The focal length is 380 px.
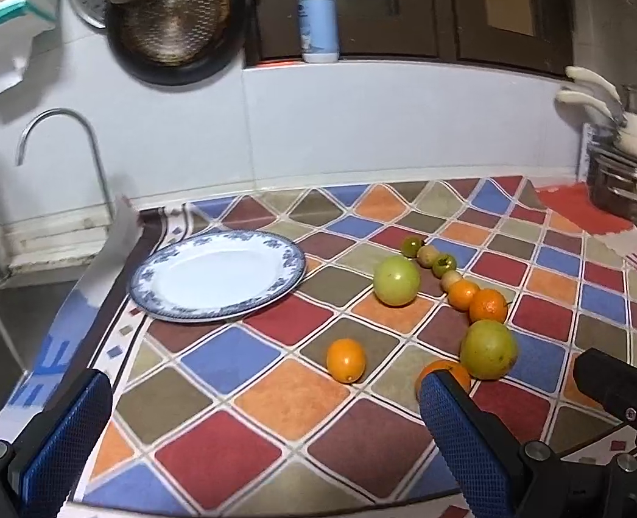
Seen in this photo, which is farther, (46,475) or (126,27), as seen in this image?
(126,27)

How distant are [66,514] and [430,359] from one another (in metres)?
0.312

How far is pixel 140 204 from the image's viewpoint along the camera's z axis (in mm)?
576

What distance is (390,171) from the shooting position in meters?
0.633

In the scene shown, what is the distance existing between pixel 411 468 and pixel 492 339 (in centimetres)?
11.5

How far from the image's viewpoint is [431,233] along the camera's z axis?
21.04 inches

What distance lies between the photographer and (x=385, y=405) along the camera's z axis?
10.49 inches

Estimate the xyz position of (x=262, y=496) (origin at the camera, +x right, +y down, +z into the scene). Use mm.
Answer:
(-31, 149, 198)

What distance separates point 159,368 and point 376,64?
21.14 inches

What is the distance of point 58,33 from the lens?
413 millimetres

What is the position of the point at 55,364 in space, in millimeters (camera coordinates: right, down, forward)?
(-282, 116, 321)

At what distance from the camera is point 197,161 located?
0.569m

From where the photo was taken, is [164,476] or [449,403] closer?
[449,403]

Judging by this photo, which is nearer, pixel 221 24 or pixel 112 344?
pixel 112 344

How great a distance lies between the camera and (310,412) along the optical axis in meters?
0.263

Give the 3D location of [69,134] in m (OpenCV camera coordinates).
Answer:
(-0.408, -0.214, 0.497)

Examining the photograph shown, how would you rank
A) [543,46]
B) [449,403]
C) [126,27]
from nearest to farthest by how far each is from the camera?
1. [449,403]
2. [126,27]
3. [543,46]

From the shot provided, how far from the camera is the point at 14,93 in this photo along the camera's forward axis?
1.426 feet

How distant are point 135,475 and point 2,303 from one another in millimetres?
448

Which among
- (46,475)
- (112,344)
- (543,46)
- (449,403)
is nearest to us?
(46,475)

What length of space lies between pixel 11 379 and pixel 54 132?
0.418 m

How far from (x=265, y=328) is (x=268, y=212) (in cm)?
28.1

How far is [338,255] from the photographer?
1.587 feet
